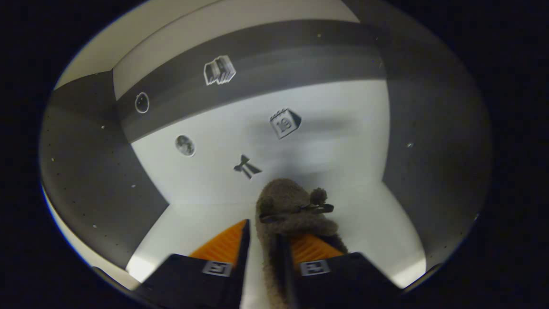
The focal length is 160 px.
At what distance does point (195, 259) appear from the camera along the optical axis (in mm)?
58

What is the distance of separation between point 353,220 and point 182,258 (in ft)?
0.710

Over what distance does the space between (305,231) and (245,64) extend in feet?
0.714

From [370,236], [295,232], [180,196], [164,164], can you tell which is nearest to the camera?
[295,232]

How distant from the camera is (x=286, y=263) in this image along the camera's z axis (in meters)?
0.068

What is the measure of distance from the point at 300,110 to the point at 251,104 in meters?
0.064

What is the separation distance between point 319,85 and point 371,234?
0.771 feet

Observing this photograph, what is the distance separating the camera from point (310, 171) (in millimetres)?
230

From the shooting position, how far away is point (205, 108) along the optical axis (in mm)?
189

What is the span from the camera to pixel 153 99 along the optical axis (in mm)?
178

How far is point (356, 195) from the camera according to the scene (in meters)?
0.227

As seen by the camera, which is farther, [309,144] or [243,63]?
[309,144]

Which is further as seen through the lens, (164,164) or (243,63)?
(164,164)

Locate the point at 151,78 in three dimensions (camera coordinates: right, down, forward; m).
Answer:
(-0.202, -0.148, 0.158)

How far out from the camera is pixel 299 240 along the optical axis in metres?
0.099

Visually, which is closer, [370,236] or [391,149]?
[370,236]

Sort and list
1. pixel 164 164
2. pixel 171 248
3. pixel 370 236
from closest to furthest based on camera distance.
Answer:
pixel 370 236 < pixel 171 248 < pixel 164 164

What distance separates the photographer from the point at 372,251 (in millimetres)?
122

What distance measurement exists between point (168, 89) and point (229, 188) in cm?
21.8

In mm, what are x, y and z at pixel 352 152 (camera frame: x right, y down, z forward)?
(120, -5, 211)

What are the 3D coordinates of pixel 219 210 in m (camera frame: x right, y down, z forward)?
(-0.108, 0.125, 0.268)

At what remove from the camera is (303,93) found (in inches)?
6.96

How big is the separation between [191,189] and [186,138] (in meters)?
0.125
